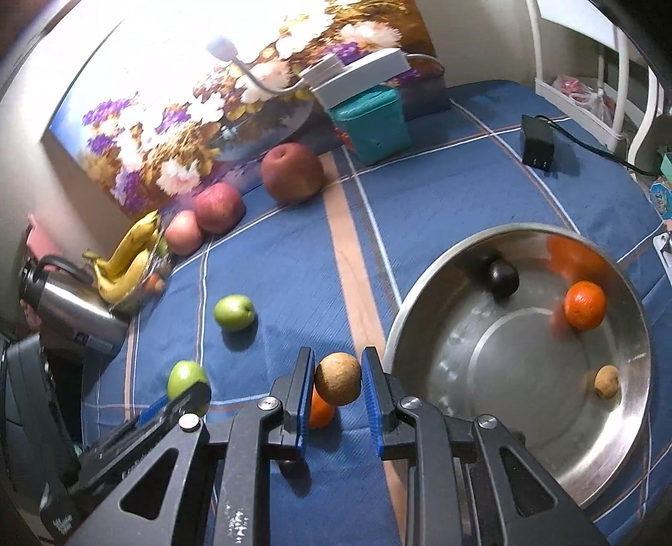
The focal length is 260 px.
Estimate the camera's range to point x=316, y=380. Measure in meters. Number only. 0.115
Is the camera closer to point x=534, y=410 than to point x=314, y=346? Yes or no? yes
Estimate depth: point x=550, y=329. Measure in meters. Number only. 0.147
